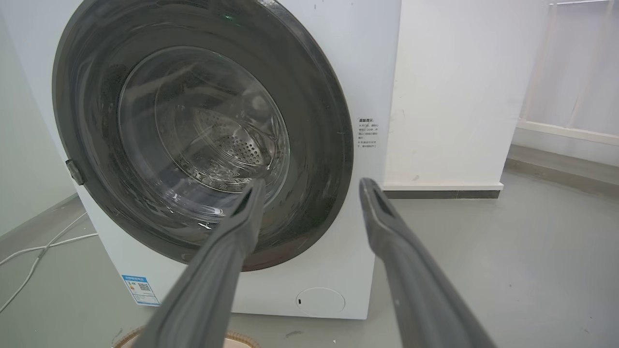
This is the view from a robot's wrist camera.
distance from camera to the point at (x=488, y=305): 24.0 inches
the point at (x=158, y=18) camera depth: 12.3 inches
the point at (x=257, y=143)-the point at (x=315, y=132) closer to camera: the point at (x=315, y=132)
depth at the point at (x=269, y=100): 14.5 inches
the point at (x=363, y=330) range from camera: 22.8 inches
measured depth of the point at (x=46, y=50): 14.4 inches
